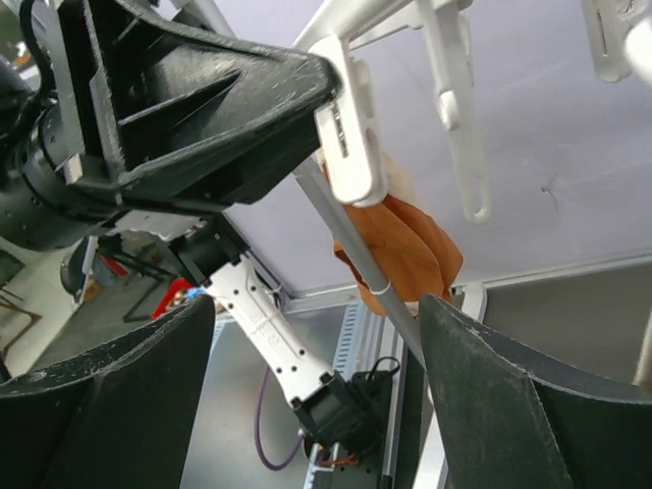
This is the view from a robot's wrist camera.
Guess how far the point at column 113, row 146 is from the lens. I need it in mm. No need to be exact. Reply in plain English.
Around 143 mm.
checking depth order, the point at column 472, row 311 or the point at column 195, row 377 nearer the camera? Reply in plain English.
That would be the point at column 195, row 377.
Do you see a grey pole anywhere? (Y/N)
Y
